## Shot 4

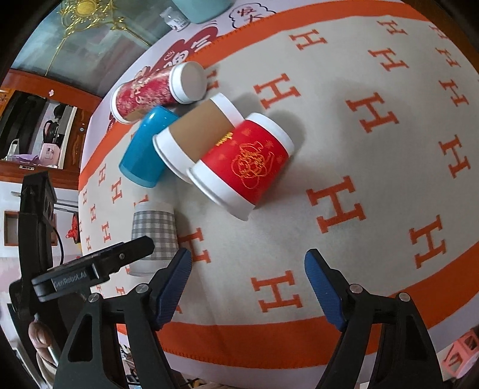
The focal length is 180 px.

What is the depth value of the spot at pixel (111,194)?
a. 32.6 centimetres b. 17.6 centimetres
a
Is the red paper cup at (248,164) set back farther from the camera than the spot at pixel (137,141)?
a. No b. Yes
a
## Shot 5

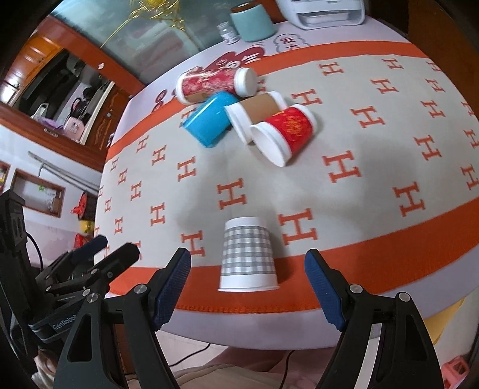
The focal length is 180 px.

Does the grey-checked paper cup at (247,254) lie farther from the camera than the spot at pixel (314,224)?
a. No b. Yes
a
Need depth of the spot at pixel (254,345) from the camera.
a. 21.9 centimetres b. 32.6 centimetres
a
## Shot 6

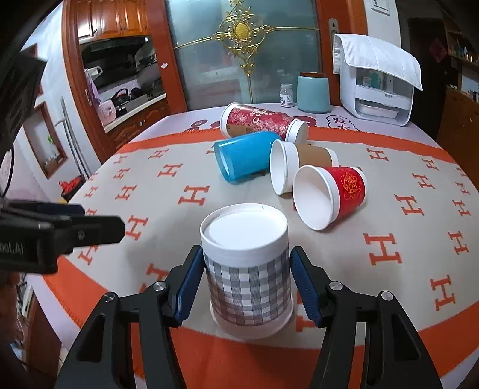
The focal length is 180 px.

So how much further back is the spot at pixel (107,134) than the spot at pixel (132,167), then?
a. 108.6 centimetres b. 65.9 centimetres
b
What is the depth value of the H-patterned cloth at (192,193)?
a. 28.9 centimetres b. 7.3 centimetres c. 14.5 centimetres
a
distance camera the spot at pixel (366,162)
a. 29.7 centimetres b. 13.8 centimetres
a
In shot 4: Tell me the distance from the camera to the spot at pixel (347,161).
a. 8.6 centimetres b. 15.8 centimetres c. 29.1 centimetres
b
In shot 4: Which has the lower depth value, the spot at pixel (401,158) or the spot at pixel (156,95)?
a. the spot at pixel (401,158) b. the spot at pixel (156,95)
a
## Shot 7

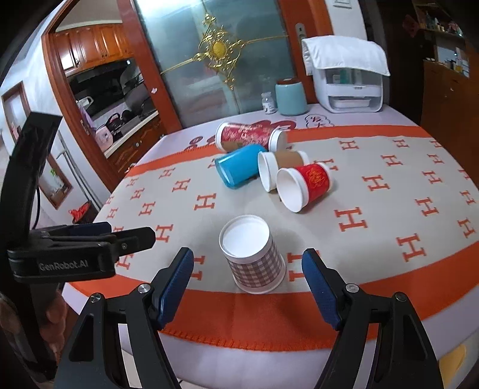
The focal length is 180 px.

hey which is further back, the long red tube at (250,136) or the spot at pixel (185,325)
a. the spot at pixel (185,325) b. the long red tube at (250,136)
b
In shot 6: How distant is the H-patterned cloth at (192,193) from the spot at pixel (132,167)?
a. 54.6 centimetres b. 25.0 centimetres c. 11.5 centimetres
b
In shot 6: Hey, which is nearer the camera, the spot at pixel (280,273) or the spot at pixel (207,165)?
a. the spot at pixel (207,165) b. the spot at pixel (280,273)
b
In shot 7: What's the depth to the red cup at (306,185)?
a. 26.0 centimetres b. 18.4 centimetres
a
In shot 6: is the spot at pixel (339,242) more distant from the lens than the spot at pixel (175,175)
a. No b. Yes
a
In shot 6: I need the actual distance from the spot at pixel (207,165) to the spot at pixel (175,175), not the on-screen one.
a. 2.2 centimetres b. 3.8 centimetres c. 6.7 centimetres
c
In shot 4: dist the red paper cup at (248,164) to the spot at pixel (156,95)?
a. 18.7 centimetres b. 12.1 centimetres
a
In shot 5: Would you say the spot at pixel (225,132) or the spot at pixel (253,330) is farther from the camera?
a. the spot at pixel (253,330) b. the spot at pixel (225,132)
b
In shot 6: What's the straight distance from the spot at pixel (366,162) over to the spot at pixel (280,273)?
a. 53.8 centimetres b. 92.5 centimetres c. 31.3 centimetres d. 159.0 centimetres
c
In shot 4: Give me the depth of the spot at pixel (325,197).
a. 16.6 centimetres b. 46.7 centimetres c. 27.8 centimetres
a
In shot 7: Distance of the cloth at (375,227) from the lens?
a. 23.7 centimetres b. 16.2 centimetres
a
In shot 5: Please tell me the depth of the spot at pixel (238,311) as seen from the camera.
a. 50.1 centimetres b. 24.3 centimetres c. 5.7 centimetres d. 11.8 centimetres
b
